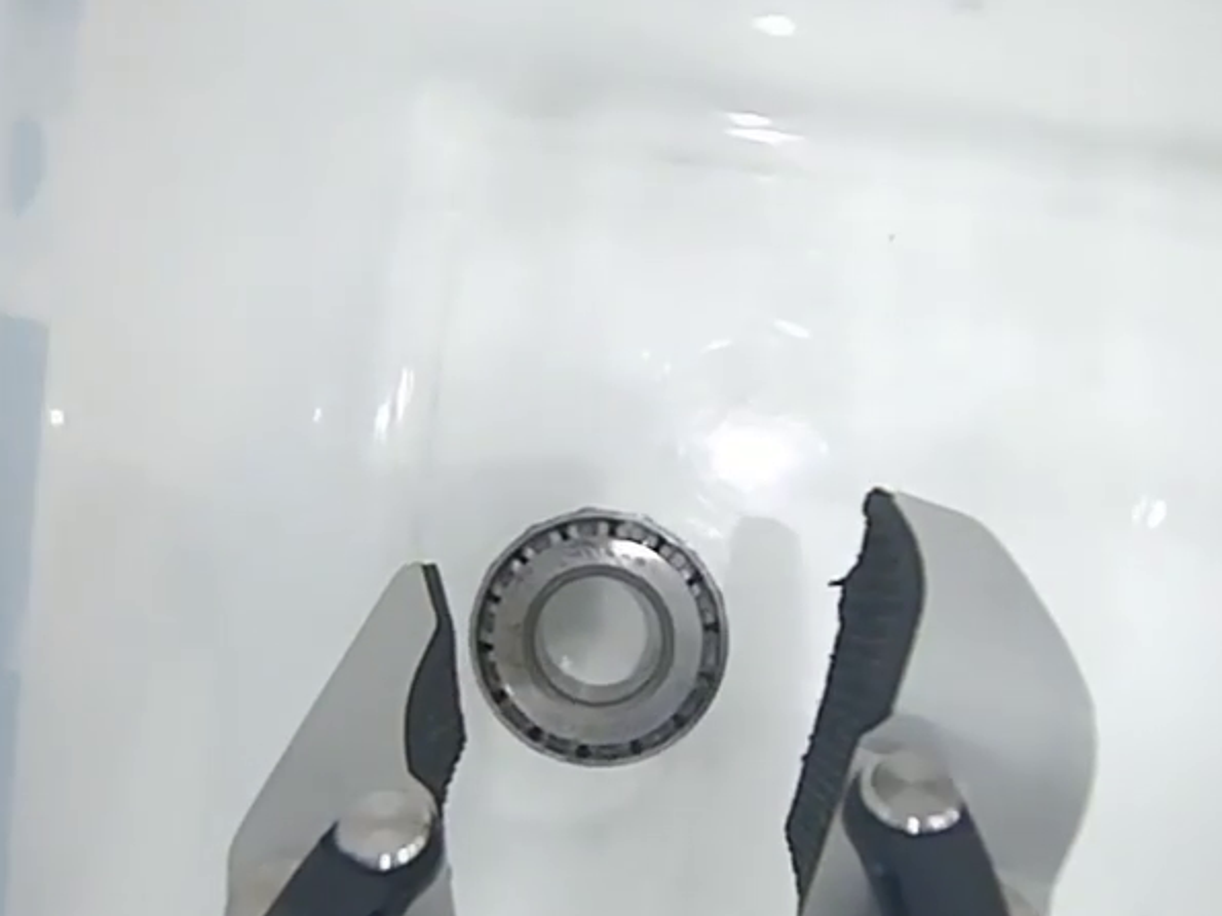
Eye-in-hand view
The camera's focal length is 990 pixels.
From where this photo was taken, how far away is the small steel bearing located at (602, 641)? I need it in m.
0.145
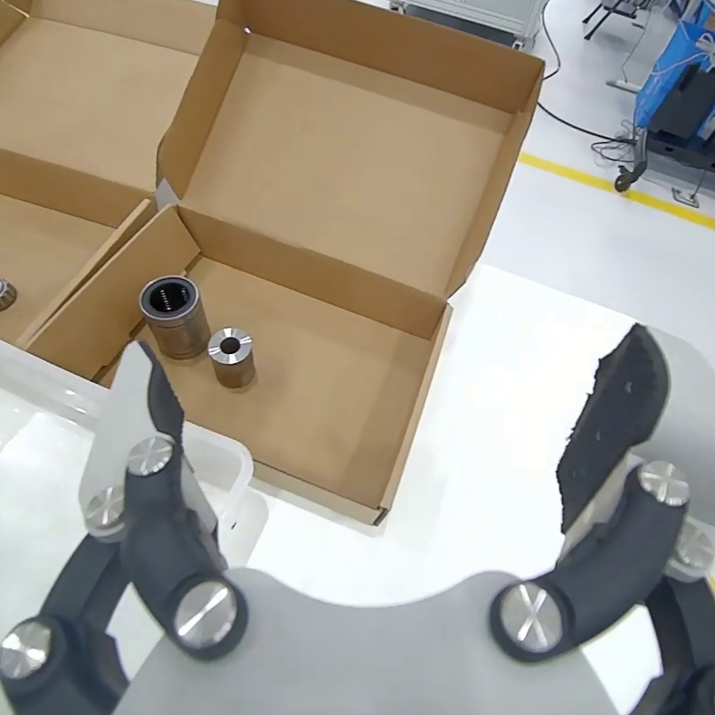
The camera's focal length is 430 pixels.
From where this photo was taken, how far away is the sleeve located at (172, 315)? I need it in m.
0.376
